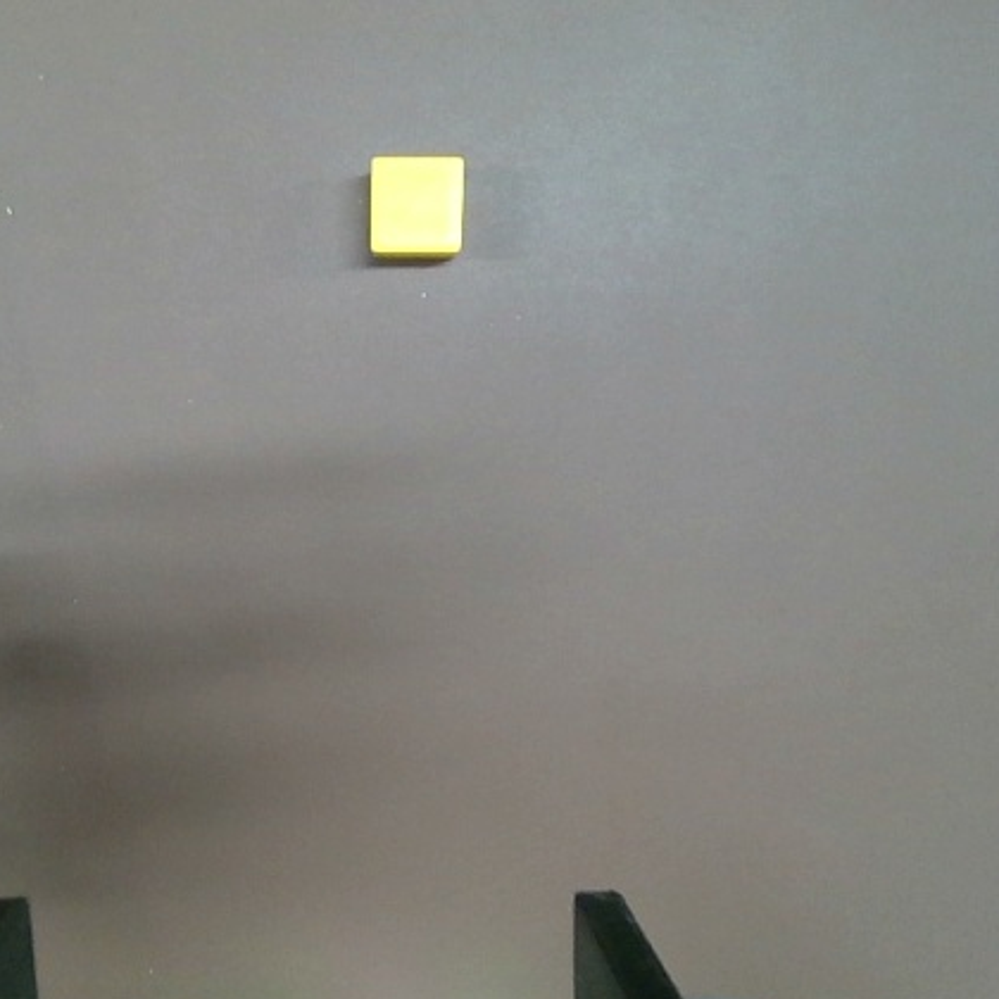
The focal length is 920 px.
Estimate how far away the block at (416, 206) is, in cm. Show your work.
True span ≈ 5.6 cm
Opposite edges: (416, 155), (416, 262)
Span in pixels = 262 − 155 = 107 px
Distance from the camera = focal length × true span / span in pixels = 920 × 5.6 / 107 = 48.1 cm
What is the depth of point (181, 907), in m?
0.681
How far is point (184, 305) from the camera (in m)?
0.563
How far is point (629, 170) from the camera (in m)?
0.531
